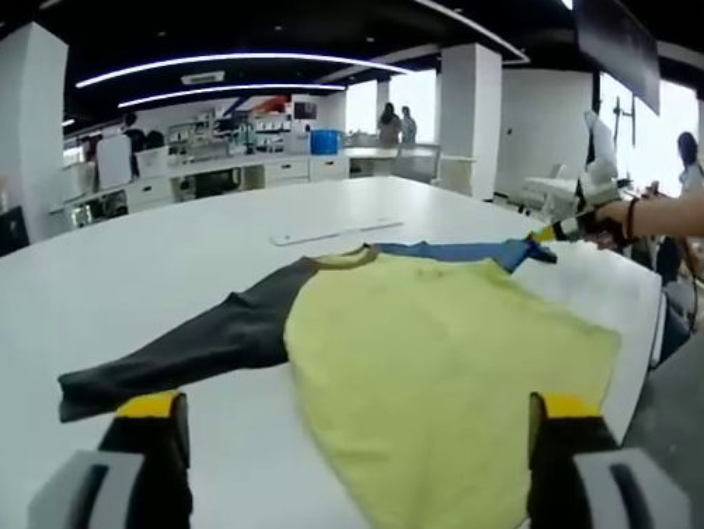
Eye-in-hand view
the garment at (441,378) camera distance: 0.250m
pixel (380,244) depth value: 0.537m
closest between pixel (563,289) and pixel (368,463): pixel (368,463)
